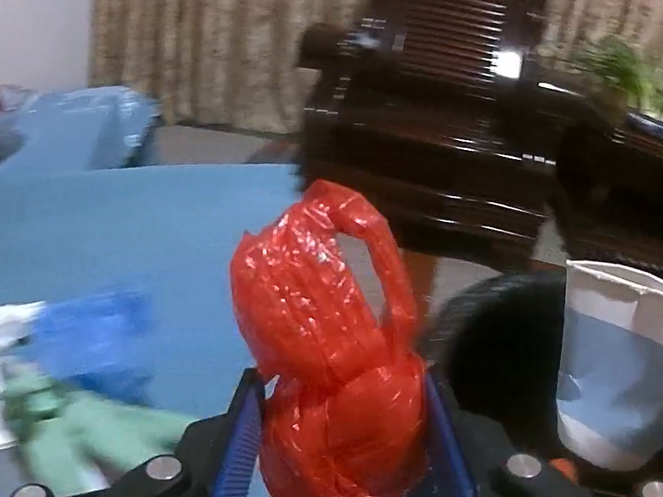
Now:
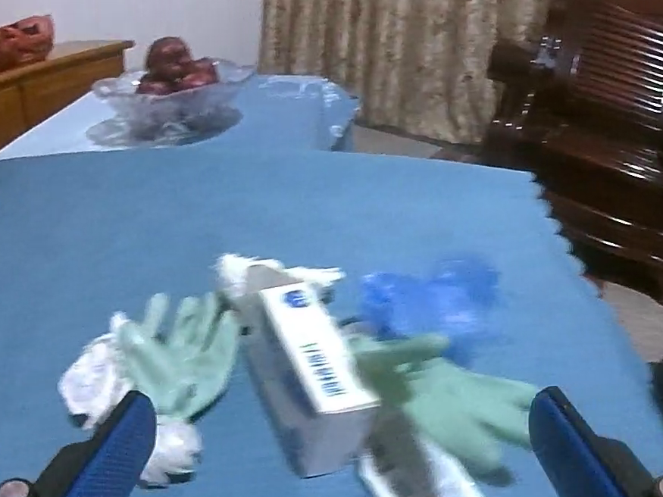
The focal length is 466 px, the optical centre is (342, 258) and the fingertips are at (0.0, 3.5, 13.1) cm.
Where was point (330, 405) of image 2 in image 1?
out of view
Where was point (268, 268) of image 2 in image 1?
out of view
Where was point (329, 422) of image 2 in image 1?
out of view
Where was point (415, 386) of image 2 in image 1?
[49, 425]
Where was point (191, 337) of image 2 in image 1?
out of view
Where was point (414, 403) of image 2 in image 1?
[39, 442]
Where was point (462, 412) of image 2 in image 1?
[78, 450]
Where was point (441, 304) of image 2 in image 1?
[95, 336]
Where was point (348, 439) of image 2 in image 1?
[4, 476]
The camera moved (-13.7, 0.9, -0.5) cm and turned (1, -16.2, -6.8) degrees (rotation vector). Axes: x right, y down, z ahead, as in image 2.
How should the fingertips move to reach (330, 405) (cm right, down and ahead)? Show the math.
Same point in image 1: out of view, so can't triangulate
Depth ~ 21.3 cm
Right of the camera ~ -0.5 cm
Down from the camera ~ 7.0 cm
From the fingertips = (right, down, depth) - fingertips = (-0.5, 7.0, 21.3) - (0.0, 3.5, 13.1) = (-0.5, 3.5, 8.2) cm
Between the fingers? no
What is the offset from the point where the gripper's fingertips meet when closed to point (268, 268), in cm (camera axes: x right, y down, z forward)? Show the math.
Same point in image 1: out of view, so can't triangulate
Depth ~ 29.9 cm
Right of the camera = (x - centre x) * depth / focal length = (268 - 342) * 29.9 / 466 = -4.7 cm
Down from the camera = (y - centre y) * depth / focal length = (268 - 258) * 29.9 / 466 = 0.6 cm
From the fingertips = (right, down, depth) - fingertips = (-4.7, 0.6, 29.9) - (0.0, 3.5, 13.1) = (-4.7, -2.9, 16.8) cm
Between the fingers? no
